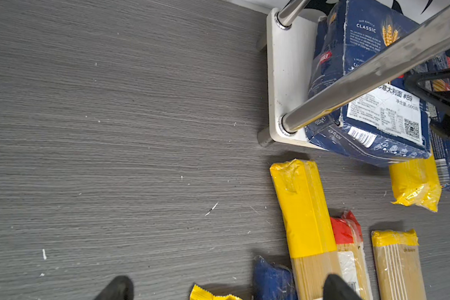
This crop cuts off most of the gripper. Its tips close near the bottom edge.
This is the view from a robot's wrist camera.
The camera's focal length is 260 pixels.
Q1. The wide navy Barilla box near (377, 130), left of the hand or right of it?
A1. right

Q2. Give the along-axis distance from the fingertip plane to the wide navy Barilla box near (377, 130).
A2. 22.1 cm

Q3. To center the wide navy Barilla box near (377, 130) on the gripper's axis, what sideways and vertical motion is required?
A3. 18.8 cm to the right, 3.8 cm down

